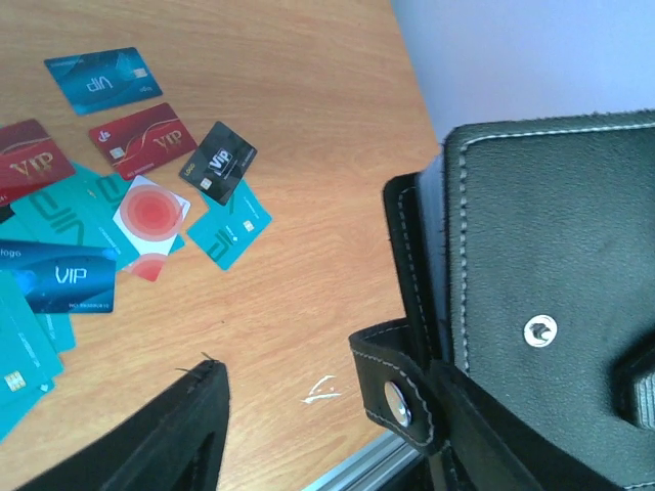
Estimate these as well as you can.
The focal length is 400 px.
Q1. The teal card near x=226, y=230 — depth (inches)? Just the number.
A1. 15.8

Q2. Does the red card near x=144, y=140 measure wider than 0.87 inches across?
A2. yes

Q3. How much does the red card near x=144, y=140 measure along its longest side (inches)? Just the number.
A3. 3.2

